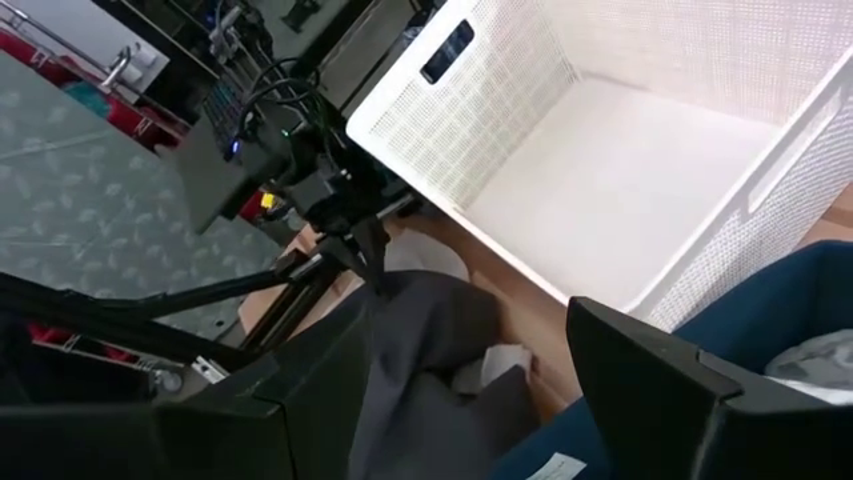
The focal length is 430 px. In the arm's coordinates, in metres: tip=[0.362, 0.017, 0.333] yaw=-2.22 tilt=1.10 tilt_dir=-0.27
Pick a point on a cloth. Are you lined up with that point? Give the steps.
Cloth: pixel (399, 300)
Spot straight below the gripper: (706, 470)
Offset right in the image ~ -0.231 m
Offset up in the image ~ 0.174 m
Image right, in the arm's axes = (cos(yaw), sin(yaw)) = (cos(-2.22), sin(-2.22)) = (-0.605, -0.797)
Image up, in the arm's axes = (-sin(yaw), cos(yaw)) = (0.797, -0.605)
Move = offset right * image right + offset up * image up = -0.231 * (-0.605, -0.797) + 0.174 * (0.797, -0.605) = (0.278, 0.079) m
Goal = tip + move = (0.362, 0.017) + (0.278, 0.079) = (0.640, 0.096) m
Length of the move = sqrt(0.278**2 + 0.079**2) = 0.289 m
Lined up (within 0.02 m)? 0.289 >= 0.02, so no
